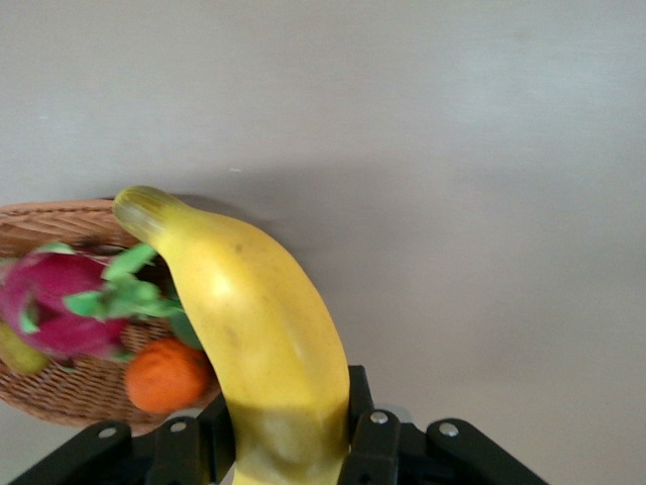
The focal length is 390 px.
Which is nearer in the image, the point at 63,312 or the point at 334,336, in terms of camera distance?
the point at 334,336

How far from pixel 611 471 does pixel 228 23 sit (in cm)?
57.5

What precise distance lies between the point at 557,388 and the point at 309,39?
40.6 centimetres

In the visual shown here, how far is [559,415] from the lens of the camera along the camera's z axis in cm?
39.1

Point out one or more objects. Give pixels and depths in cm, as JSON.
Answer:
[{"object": "banana", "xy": [257, 334], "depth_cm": 11.1}]

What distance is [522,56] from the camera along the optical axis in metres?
0.314

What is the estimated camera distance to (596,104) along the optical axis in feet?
1.032

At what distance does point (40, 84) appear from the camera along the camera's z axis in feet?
1.274

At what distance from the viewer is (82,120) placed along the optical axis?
0.392 m

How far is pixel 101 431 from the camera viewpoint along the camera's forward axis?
109mm

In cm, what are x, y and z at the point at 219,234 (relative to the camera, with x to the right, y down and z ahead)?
(-3.3, -0.3, 12.1)

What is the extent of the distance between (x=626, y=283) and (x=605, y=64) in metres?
0.189

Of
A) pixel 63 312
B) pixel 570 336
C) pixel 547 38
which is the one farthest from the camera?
pixel 570 336

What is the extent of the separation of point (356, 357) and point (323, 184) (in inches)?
7.24

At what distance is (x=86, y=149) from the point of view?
1.311ft

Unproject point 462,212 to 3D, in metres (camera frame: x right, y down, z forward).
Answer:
(0.125, -0.029, 0.355)

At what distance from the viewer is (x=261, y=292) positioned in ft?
0.368

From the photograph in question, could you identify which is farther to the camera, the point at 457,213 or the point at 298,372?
the point at 457,213
